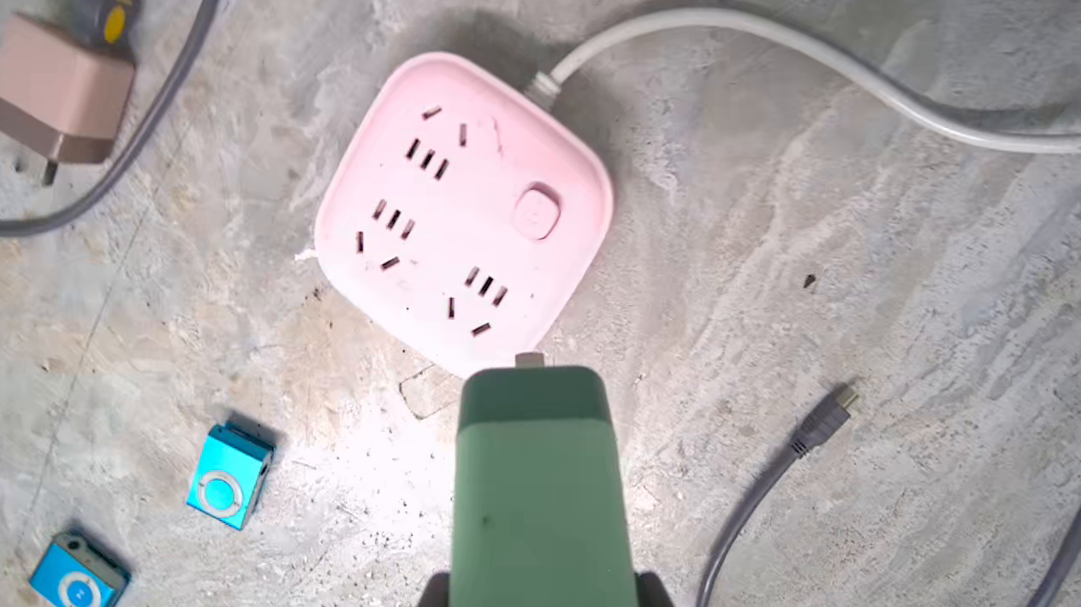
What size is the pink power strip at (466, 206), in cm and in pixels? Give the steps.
Actual span ≈ 10.0 cm
Edges: (388, 330), (533, 103)
Span in the image = √((533 - 388)² + (330 - 103)²) = 269 px
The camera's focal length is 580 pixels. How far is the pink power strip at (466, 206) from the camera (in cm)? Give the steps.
Distance from the camera = focal length × actual span / span in the image = 580 × 10.0 / 269 = 21.6 cm
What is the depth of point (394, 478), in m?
0.270
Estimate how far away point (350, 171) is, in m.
0.221
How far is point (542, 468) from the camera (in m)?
0.090
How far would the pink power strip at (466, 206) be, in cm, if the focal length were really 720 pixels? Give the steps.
Distance from the camera = focal length × actual span / span in the image = 720 × 10.0 / 269 = 26.8 cm
